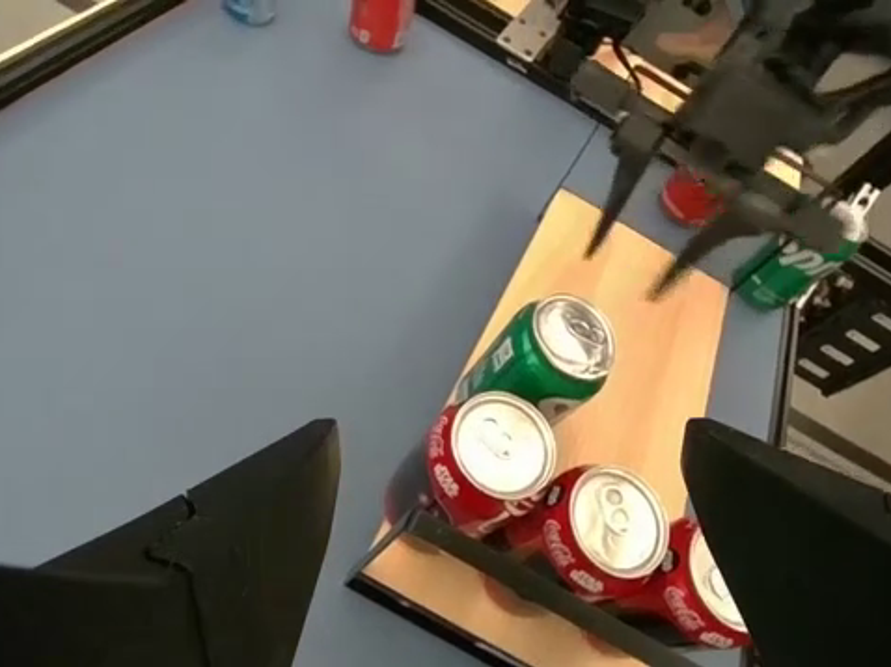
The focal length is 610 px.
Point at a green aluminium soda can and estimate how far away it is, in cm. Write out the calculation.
Location: (548, 356)
Edge pixels: (501, 334), (581, 401)
Size in pixels = √((581 - 501)² + (401 - 334)²) = 104 px
Real size ≈ 5.8 cm
Distance = focal length × real size / size in pixels = 610 × 5.8 / 104 = 34.0 cm
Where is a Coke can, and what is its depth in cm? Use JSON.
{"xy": [688, 202], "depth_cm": 66.7}
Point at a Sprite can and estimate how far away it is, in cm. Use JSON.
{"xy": [776, 276], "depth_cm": 62.9}
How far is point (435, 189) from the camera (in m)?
0.586
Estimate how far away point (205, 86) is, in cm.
55.5
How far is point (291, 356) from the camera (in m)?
0.451
